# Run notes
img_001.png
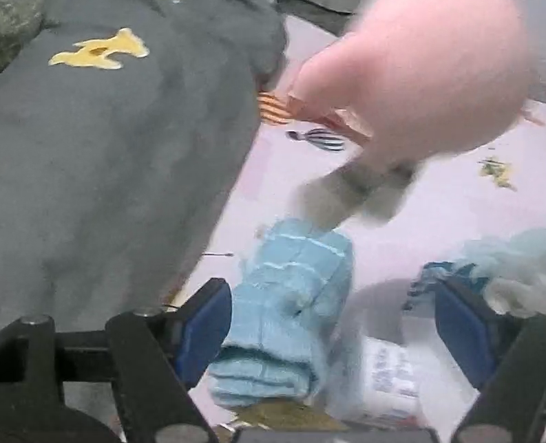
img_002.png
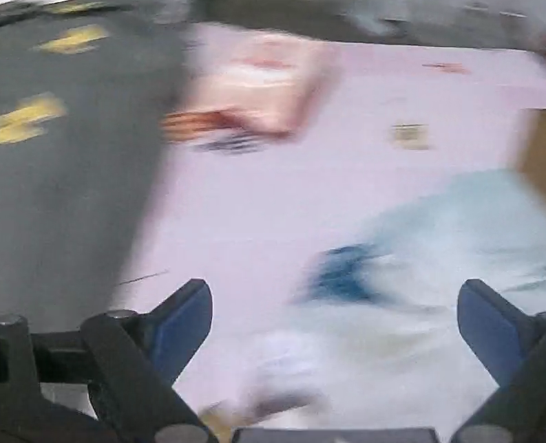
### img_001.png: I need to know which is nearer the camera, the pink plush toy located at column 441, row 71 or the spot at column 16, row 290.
the pink plush toy located at column 441, row 71

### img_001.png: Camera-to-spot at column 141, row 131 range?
35.3 cm

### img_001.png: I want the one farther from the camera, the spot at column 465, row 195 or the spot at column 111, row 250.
the spot at column 465, row 195

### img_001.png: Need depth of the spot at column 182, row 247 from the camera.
33.9 cm

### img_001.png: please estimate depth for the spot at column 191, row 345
10.8 cm

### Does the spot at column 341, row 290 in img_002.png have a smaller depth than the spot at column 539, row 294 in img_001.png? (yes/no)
no

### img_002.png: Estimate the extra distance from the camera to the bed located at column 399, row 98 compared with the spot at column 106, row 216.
21.4 cm

